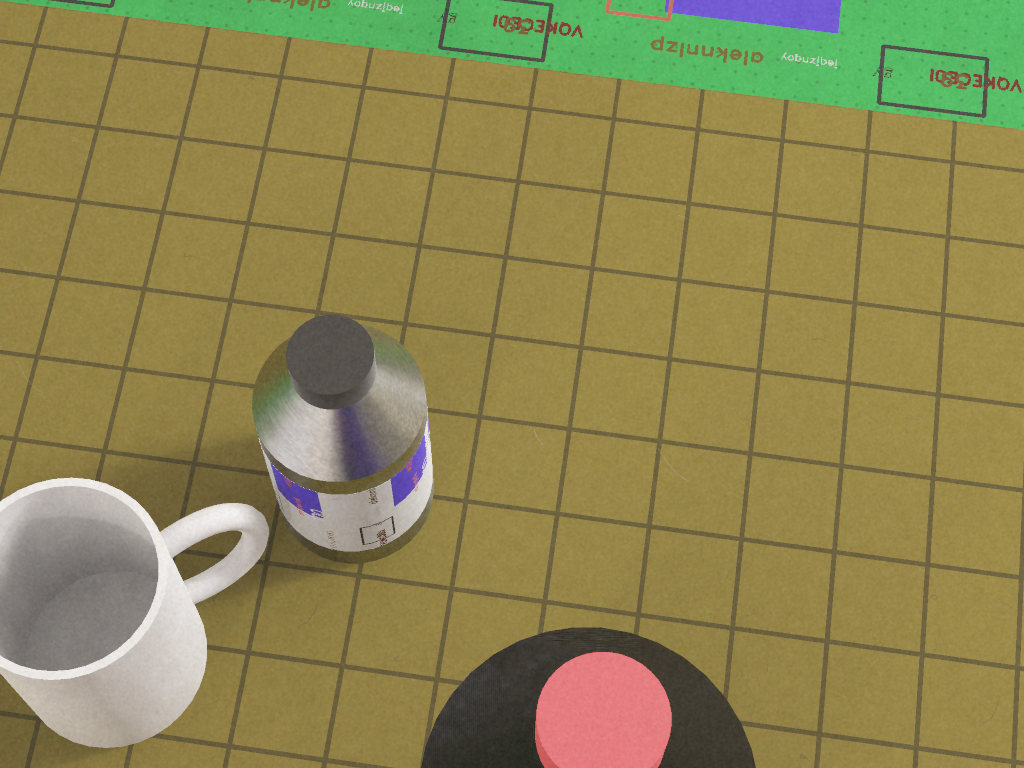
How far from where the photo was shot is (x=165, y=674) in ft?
2.307

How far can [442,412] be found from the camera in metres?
0.799

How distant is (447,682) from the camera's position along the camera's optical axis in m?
0.754

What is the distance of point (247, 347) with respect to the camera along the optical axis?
2.657 feet

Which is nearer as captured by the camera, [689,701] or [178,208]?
[689,701]

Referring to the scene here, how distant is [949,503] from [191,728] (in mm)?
312

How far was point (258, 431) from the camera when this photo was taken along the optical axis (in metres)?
0.696

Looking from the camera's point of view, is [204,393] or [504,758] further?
[204,393]

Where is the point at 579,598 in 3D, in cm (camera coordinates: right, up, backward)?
(2.6, -8.4, -76.8)

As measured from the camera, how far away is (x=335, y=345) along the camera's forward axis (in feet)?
2.185

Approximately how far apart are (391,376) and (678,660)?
209 millimetres

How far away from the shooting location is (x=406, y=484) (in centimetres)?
72.1

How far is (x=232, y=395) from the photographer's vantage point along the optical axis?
0.801 m

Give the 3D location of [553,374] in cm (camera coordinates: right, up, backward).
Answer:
(1.7, 0.4, -80.6)

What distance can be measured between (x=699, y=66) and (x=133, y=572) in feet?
3.173

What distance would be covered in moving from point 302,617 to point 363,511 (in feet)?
0.223

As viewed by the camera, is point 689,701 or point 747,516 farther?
point 747,516

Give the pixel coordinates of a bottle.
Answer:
(346, 439)
